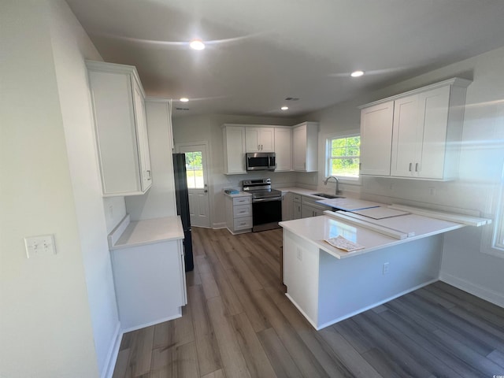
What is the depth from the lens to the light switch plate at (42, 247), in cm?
118.0
